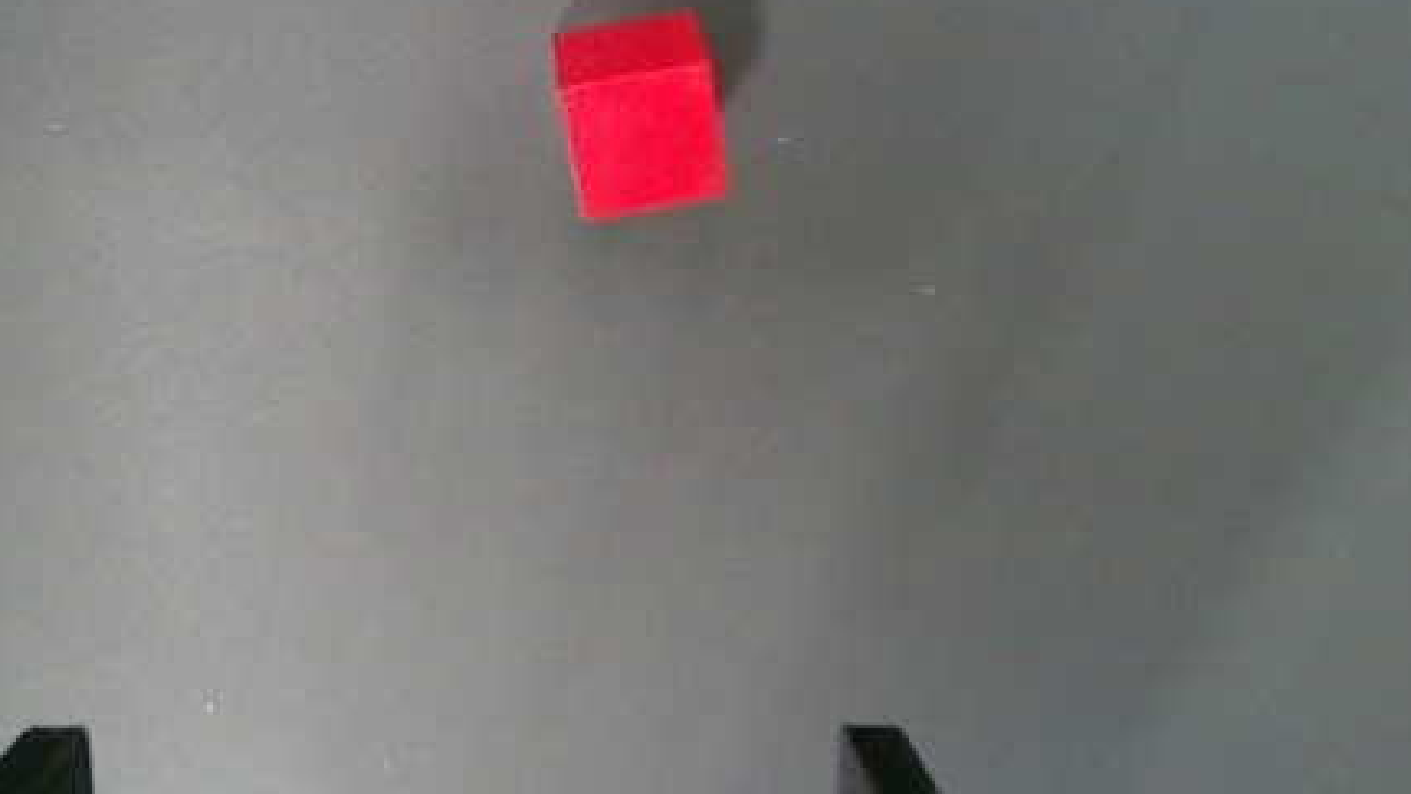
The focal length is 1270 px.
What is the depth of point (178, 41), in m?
0.32
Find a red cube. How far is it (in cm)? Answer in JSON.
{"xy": [634, 77], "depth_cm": 28.1}
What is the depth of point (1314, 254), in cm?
35.6
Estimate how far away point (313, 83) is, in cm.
32.7
